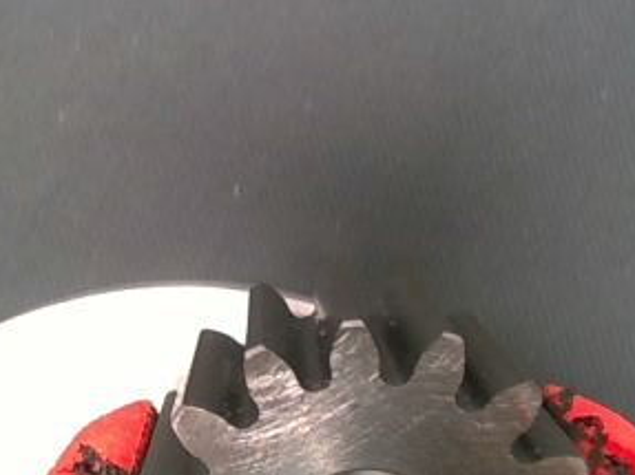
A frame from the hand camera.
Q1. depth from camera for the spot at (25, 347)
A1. Around 12.4 cm.

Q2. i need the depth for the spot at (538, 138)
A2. 13.2 cm from the camera.

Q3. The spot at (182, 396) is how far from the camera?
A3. Roughly 7.7 cm from the viewpoint.

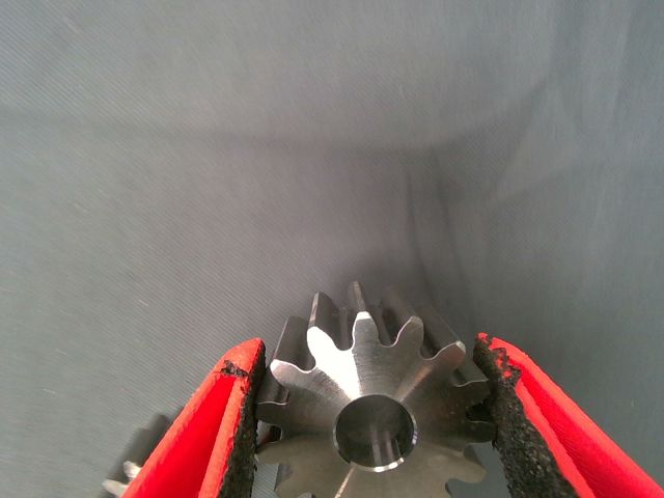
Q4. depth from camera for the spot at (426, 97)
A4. Around 12.9 cm.

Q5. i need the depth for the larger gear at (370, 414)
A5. 7.9 cm from the camera.

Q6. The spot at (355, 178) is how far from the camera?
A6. Roughly 13.2 cm from the viewpoint.

